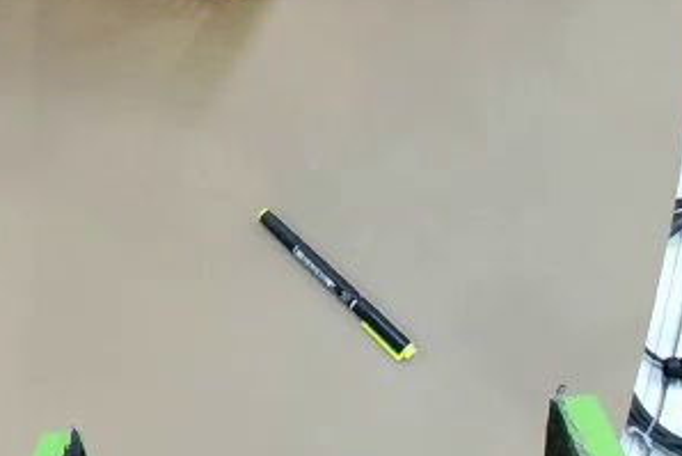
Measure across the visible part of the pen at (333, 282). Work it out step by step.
Actual size ≈ 13.2 cm
Endpoints: (262, 211), (408, 357)
Size in the image = sqrt((408 - 262)^2 + (357 - 211)^2) = 206 px
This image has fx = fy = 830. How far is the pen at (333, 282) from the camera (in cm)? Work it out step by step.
Depth = focal length * actual size / size in the image = 830 * 13.2 / 206 = 53.2 cm
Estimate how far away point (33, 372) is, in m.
0.509
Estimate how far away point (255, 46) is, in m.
0.600
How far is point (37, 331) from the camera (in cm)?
52.1
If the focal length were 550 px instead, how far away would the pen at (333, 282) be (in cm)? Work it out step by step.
Depth = focal length * actual size / size in the image = 550 * 13.2 / 206 = 35.2 cm
